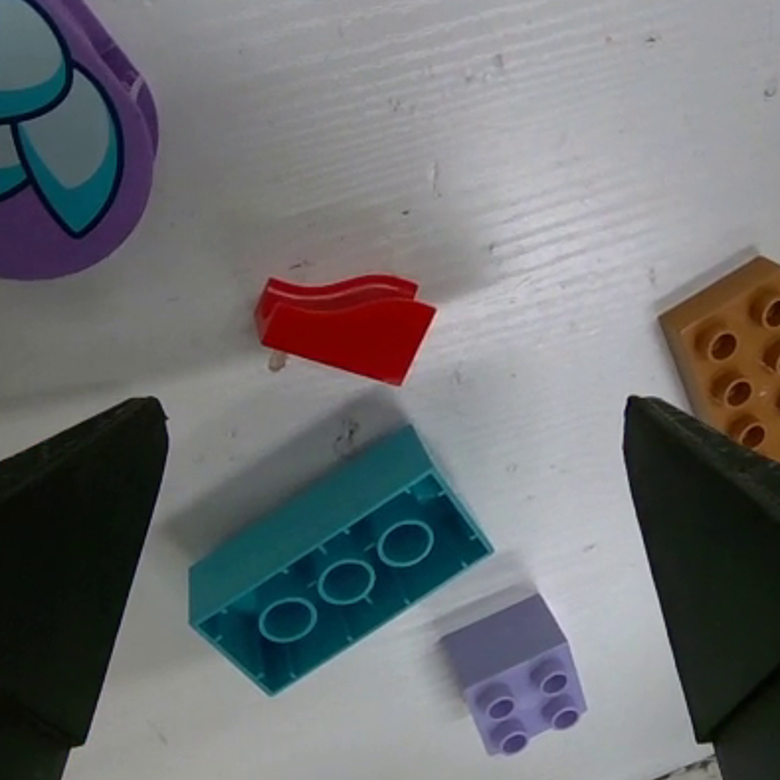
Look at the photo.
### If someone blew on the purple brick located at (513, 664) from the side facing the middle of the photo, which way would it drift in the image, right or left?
right

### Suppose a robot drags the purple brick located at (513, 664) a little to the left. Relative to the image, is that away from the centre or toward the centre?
toward the centre

